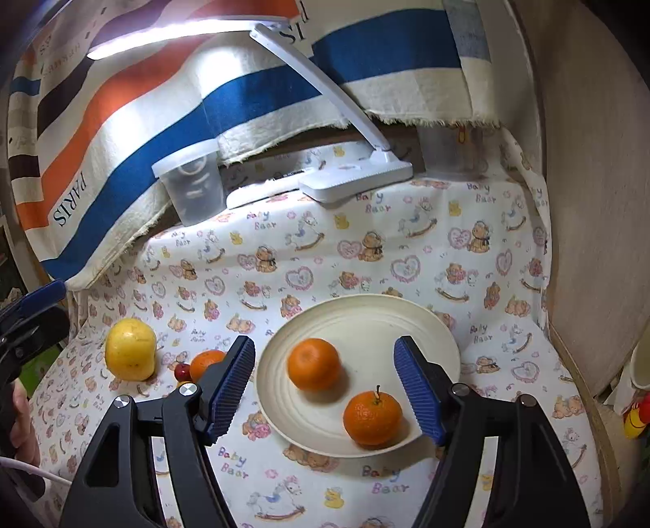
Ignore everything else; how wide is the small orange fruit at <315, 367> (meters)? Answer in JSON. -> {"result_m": 0.049}
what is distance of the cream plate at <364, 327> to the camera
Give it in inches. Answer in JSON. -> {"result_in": 10.9}
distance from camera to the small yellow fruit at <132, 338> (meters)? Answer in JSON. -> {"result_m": 0.232}
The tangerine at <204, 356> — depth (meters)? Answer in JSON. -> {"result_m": 0.238}
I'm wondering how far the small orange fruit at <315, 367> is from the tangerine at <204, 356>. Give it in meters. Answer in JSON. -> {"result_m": 0.127}
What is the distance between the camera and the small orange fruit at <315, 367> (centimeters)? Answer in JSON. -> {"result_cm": 20.8}
